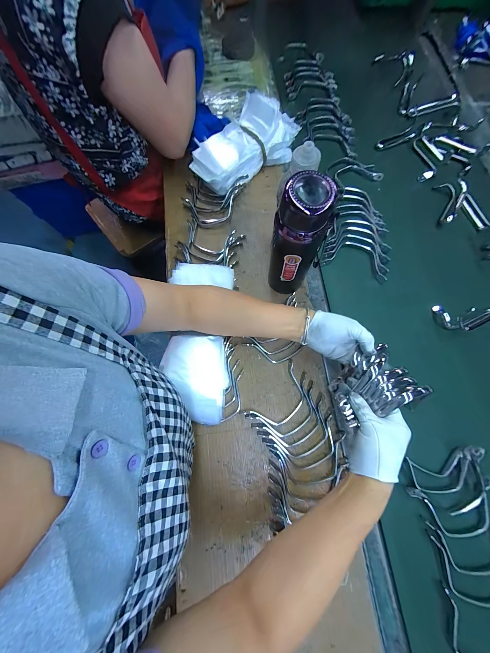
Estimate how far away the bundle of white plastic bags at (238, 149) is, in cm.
52.2
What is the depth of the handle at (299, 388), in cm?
42.4
